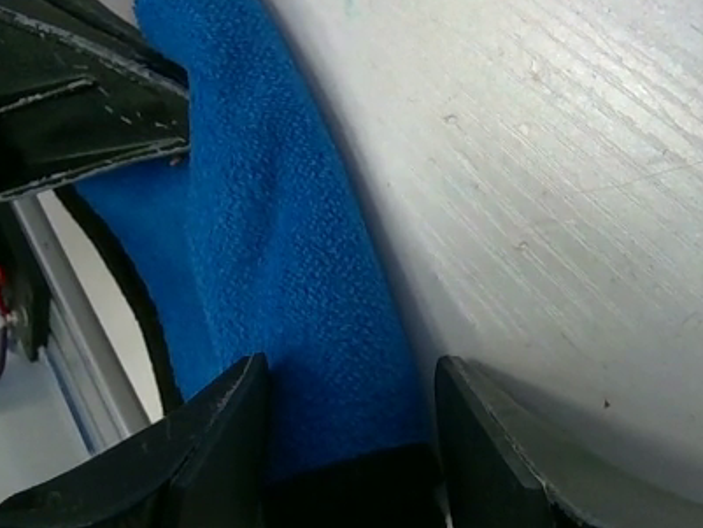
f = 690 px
<question>Give me the depth of the point at (205, 272). Tell me briefly.</question>
<answer>Roughly 16.3 centimetres.</answer>
<question>Please report the distance between the lens and the point at (644, 513). Tell me briefly.</question>
<answer>Roughly 6.6 centimetres from the viewpoint.</answer>
<question>In terms of distance to the camera, which is greater: the point at (398, 35) or the point at (116, 323)? Tell me briefly.</question>
<answer>The point at (116, 323), by depth.</answer>
<question>What's the straight distance from the point at (92, 25) over to the point at (398, 35)? Tell me briefly.</question>
<answer>Close to 8.7 centimetres.</answer>
<question>What depth does the camera see the point at (370, 241) at? Tell me briefly.</question>
<answer>It's roughly 16.1 centimetres from the lens.</answer>
